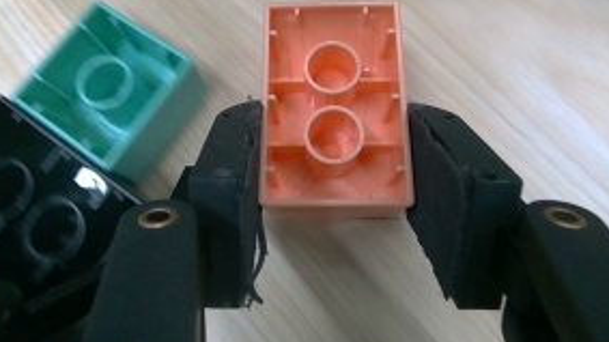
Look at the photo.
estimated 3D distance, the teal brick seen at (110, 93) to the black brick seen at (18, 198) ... 3.1cm.
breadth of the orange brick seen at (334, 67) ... 2.8cm.
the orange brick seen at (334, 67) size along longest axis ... 4.4cm.
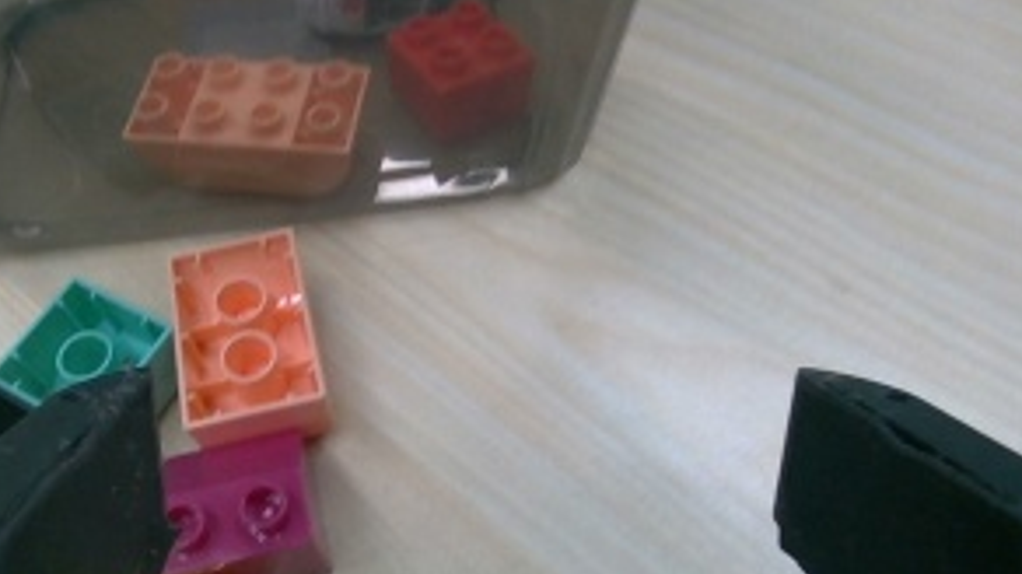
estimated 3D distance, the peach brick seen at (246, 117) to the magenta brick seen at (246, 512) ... 11.2cm.
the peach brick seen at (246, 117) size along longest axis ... 6.1cm.
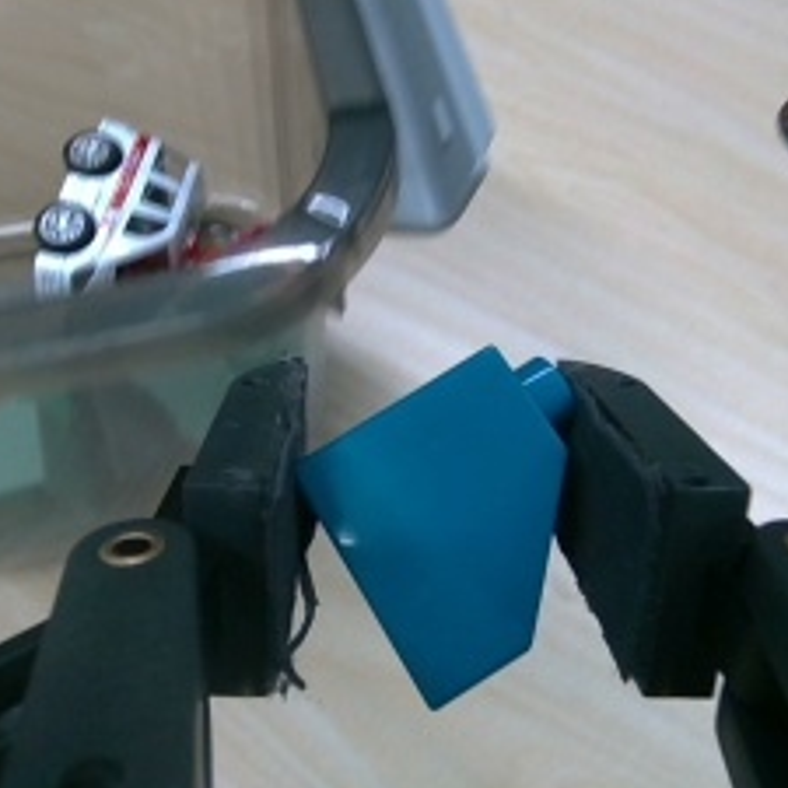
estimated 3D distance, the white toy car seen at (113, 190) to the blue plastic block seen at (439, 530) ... 17.2cm.
